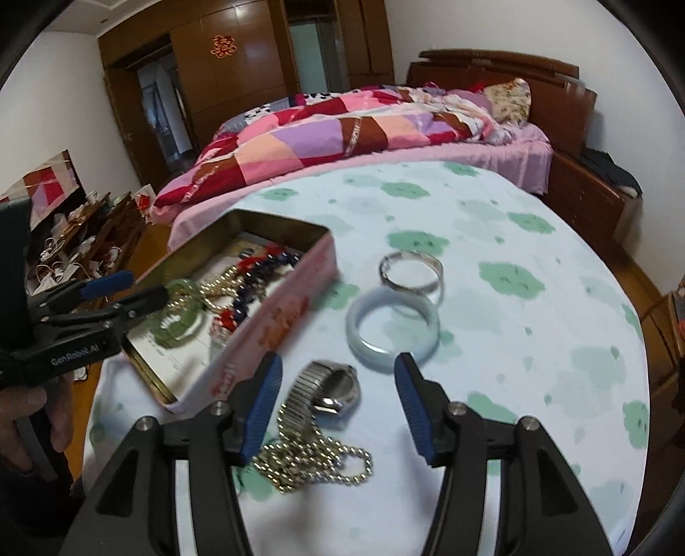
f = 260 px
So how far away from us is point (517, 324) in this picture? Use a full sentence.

Seen from the camera, point (517, 324) lies at a depth of 18.0 centimetres.

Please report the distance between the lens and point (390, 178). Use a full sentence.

The depth of point (390, 178) is 37.3 centimetres.

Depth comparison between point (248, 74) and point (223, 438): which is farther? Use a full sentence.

Checking point (248, 74) against point (223, 438), the farther from the camera turns out to be point (248, 74).

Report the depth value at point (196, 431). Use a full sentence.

The depth at point (196, 431) is 6.4 centimetres.

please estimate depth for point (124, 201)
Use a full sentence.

The camera is separated from point (124, 201) by 157.1 centimetres.

